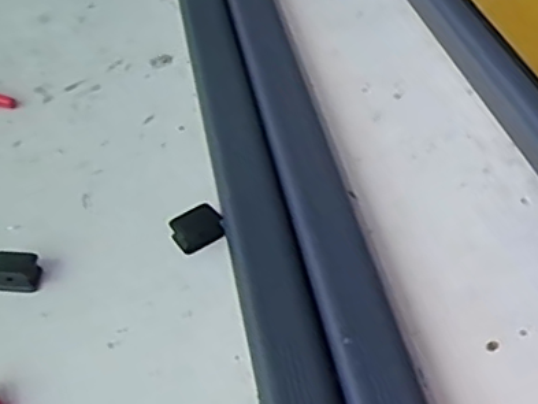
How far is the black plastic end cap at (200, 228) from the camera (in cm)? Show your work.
Endpoints: (174, 241), (221, 215)
True size ≈ 2.4 cm
Size in pixels = √((221 - 174)² + (241 - 215)²) = 54 px
Focal length ≈ 770 px
Distance = focal length × true size / size in pixels = 770 × 2.4 / 54 = 34.2 cm
